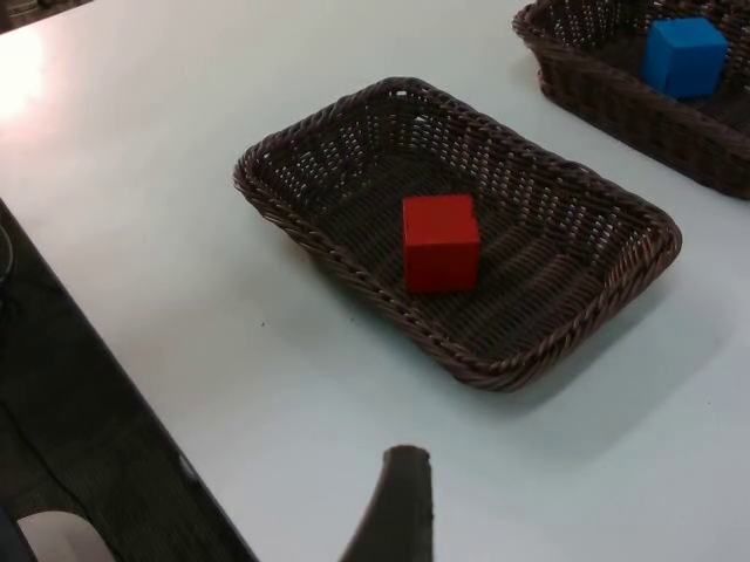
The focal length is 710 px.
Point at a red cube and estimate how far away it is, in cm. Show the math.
Location: (440, 242)
Edges: (441, 196), (441, 292)
Size in the image = 292 - 196 = 96 px
True size ≈ 6.8 cm
Depth = focal length * true size / size in the image = 710 * 6.8 / 96 = 50.3 cm
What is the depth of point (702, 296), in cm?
51.2
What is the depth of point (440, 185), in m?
0.591
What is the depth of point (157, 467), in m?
1.307
